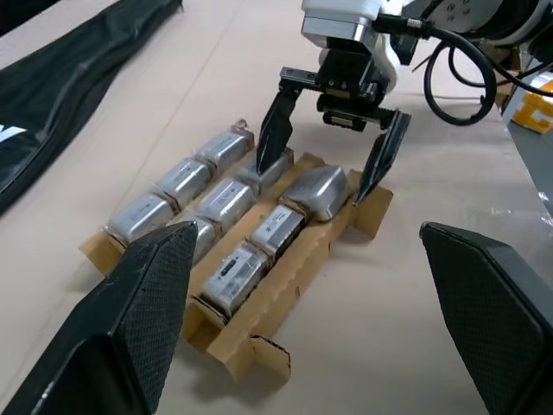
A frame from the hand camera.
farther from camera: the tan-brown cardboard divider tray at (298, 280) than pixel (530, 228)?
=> no
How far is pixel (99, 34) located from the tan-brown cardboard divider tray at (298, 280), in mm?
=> 484 millimetres
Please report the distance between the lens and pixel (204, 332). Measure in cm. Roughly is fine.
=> 22 centimetres
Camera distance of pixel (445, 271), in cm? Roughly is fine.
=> 9 centimetres
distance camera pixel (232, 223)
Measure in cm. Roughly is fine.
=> 24 centimetres
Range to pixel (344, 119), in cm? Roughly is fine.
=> 27 centimetres
